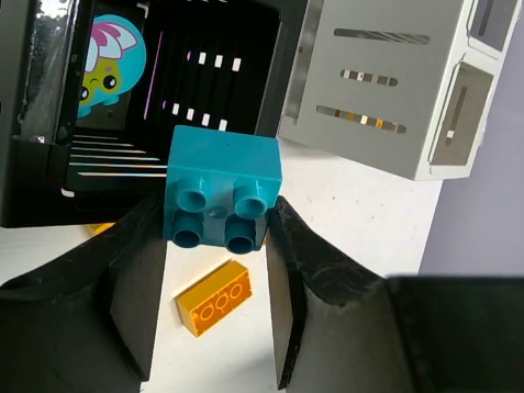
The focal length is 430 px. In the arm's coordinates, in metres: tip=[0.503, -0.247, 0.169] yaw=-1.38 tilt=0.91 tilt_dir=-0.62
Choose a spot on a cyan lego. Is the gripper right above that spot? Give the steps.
Cyan lego: at (224, 176)
Spot straight below the gripper: (165, 180)
Offset right in the picture ≈ -0.013 m (measured in the arm's xy plane; from this camera angle, the point appears right of the landing spot)
Offset up in the picture ≈ 0.019 m
Picture right, in the arm's axes = (cos(yaw), sin(yaw)) = (cos(-1.38), sin(-1.38)) = (0.190, -0.982)
Picture up, in the arm's axes = (-sin(yaw), cos(yaw)) = (0.982, 0.190)
Move = offset right × picture right + offset up × picture up = -0.013 × (0.190, -0.982) + 0.019 × (0.982, 0.190) = (0.016, 0.016) m
New position = tip + move = (0.503, -0.247) + (0.016, 0.016) = (0.519, -0.231) m
Distance to move = √(0.016² + 0.016²) = 0.023 m
Lined up (within 0.02 m)? 0.023 ≥ 0.02, so no
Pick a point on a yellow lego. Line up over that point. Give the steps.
Yellow lego: at (208, 302)
Spot straight below the gripper: (165, 180)
Offset right in the picture ≈ 0.101 m
Offset up in the picture ≈ -0.161 m
Picture right, in the arm's axes = (cos(yaw), sin(yaw)) = (cos(-1.38), sin(-1.38)) = (0.190, -0.982)
Picture up, in the arm's axes = (-sin(yaw), cos(yaw)) = (0.982, 0.190)
Move = offset right × picture right + offset up × picture up = 0.101 × (0.190, -0.982) + (-0.161) × (0.982, 0.190) = (-0.139, -0.130) m
New position = tip + move = (0.503, -0.247) + (-0.139, -0.130) = (0.364, -0.377) m
Distance to move = √((-0.139)² + (-0.130)²) = 0.190 m
Lined up to begin with (within 0.02 m)? 0.190 ≥ 0.02, so no
